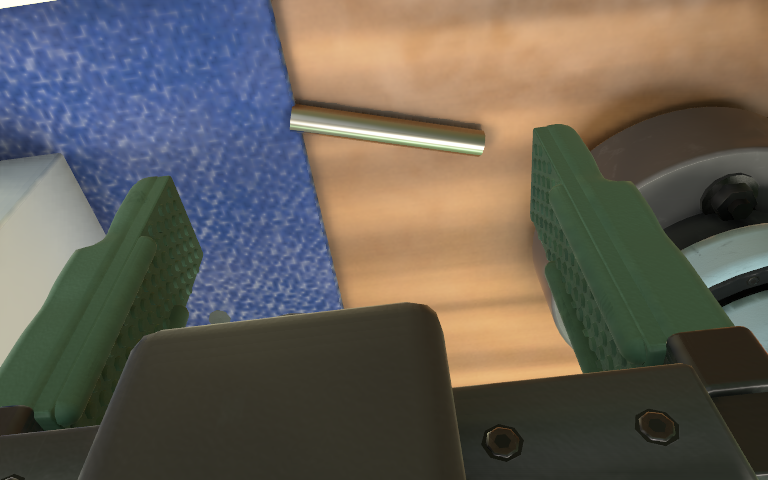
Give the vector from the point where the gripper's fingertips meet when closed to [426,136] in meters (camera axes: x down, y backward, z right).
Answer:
(-0.041, -0.135, 0.029)

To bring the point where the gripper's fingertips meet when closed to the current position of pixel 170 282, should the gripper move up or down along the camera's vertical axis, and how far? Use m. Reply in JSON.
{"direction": "down", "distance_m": 0.023}

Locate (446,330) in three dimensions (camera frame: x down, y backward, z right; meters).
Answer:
(0.063, -0.399, 0.044)

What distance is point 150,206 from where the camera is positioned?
0.458 feet

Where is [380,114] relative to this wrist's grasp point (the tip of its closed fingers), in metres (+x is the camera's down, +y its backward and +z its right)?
(-0.053, -0.141, 0.006)

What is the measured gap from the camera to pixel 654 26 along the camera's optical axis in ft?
0.904

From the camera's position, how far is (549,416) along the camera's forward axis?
69 mm

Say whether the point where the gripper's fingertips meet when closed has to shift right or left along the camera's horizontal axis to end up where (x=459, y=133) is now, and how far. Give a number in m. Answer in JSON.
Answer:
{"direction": "right", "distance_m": 0.046}

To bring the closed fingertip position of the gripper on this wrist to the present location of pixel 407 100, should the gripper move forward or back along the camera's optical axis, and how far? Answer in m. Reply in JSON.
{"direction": "forward", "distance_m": 0.137}

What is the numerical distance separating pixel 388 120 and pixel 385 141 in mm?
11

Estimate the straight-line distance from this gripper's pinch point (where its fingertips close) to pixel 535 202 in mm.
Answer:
48

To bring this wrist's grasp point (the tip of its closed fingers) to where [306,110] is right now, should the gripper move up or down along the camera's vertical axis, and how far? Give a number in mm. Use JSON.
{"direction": "up", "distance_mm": 52}

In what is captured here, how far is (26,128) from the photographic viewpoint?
28.8 cm

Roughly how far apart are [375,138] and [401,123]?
0.015 metres

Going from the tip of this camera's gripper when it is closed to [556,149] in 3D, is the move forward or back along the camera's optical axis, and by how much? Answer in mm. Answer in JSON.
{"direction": "back", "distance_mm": 21}

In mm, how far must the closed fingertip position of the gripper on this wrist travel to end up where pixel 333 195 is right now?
172

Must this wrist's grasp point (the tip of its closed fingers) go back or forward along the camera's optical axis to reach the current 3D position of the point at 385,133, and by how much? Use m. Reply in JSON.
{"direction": "forward", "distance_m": 0.133}

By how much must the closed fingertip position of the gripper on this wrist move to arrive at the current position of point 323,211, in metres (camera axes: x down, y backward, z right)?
(-0.004, -0.177, -0.028)

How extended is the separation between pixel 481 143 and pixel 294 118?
0.096 metres

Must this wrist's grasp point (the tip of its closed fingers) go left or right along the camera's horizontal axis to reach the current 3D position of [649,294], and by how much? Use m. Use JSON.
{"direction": "right", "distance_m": 0.051}
